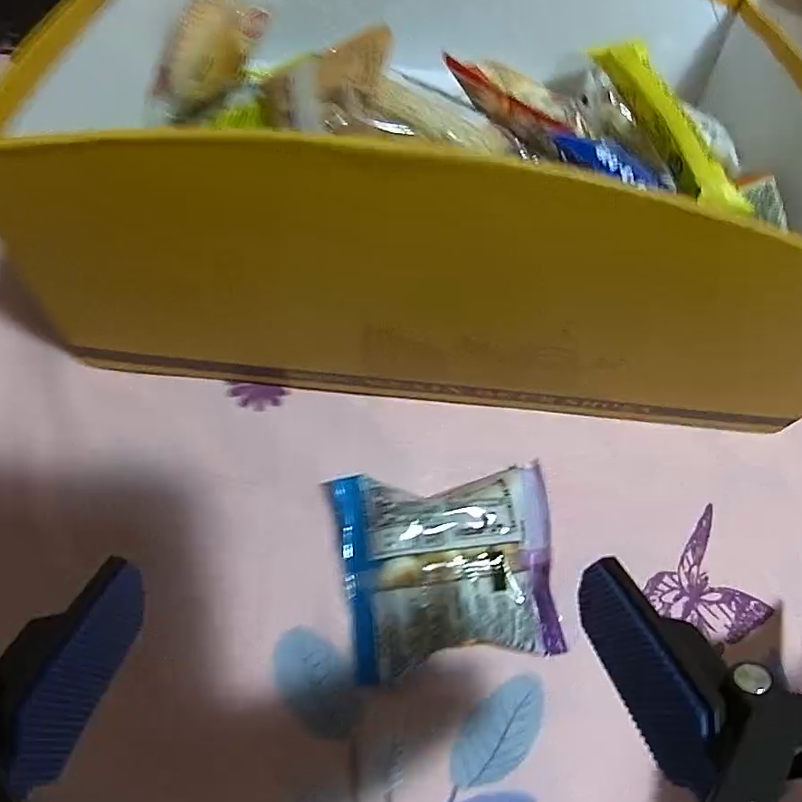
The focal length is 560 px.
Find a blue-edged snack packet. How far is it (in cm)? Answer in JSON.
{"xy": [442, 570], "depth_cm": 17.3}
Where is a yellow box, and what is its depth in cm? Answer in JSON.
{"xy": [241, 255], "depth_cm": 14.1}
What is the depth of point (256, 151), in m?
0.107
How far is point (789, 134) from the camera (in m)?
0.193
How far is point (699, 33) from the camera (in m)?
0.232
